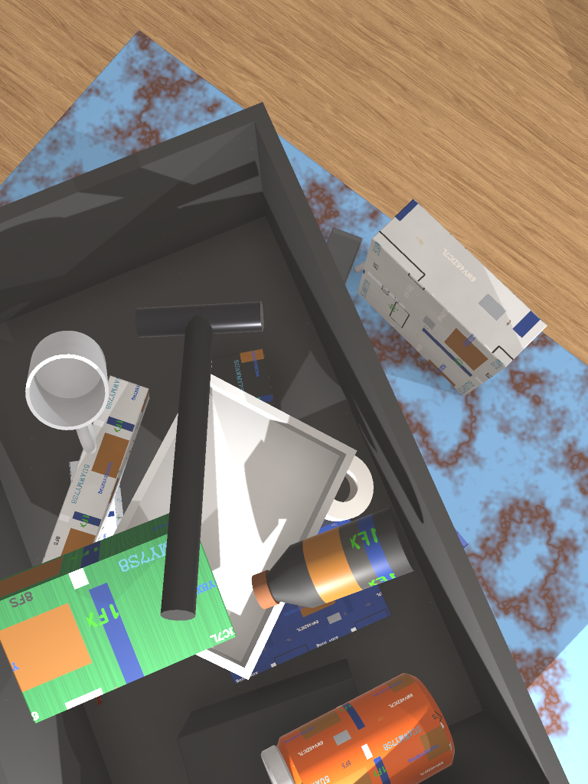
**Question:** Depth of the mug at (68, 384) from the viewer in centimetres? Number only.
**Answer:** 71.9

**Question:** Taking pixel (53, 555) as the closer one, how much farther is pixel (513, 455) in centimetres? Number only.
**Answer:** 14.2

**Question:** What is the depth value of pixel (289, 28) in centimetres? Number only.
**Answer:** 173.3

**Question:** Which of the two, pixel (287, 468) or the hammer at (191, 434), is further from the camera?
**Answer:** pixel (287, 468)

